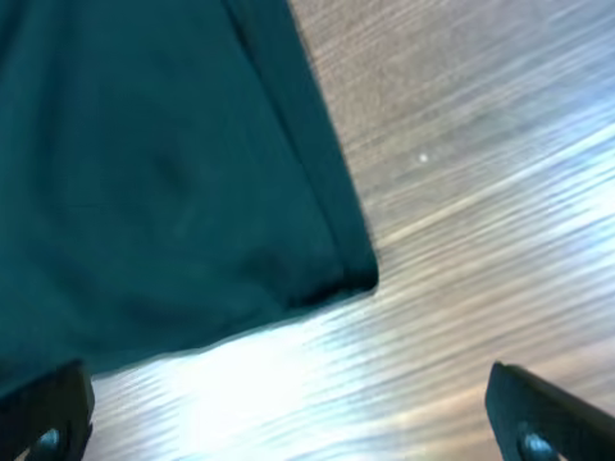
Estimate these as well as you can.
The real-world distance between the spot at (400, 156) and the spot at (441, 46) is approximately 1.9 inches.
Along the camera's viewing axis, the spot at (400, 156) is 7.7 inches out.
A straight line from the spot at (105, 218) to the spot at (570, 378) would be 10.8 inches long.
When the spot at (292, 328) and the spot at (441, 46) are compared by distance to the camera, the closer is the spot at (441, 46).
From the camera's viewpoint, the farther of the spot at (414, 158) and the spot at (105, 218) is the spot at (105, 218).
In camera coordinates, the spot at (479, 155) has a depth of 7.5 inches.
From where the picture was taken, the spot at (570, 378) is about 9.2 inches away.
